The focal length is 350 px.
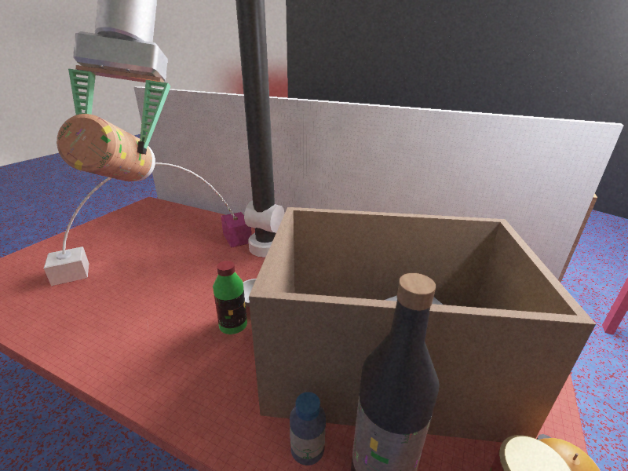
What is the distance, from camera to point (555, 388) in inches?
16.57

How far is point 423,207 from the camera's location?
0.868 meters

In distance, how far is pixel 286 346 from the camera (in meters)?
0.437

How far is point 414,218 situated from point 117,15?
51.7 cm

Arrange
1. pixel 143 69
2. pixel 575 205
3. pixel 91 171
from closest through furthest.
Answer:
pixel 91 171 → pixel 143 69 → pixel 575 205

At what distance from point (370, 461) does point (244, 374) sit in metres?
0.267

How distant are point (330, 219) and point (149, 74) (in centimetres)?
34.9

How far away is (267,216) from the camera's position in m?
0.840

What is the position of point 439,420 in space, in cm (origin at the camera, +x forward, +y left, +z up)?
(47.1, -17.1, -25.1)

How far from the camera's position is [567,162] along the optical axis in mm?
699

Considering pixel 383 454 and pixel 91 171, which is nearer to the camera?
pixel 383 454

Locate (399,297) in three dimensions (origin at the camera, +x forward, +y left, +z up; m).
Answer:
(0.298, -0.073, -0.053)

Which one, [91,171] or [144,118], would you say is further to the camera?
[144,118]

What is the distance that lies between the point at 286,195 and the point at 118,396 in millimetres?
658

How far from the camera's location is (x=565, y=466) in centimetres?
33.6

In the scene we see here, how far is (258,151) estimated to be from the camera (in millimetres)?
775

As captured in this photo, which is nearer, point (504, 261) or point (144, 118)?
point (144, 118)

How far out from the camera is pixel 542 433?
0.490 m

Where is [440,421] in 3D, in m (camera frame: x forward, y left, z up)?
(0.472, -0.172, -0.253)

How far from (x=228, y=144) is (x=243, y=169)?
0.085 meters

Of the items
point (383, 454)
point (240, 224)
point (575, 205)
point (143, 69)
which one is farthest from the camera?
point (240, 224)

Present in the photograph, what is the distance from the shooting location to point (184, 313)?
0.701 metres

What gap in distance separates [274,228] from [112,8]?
52.8 cm
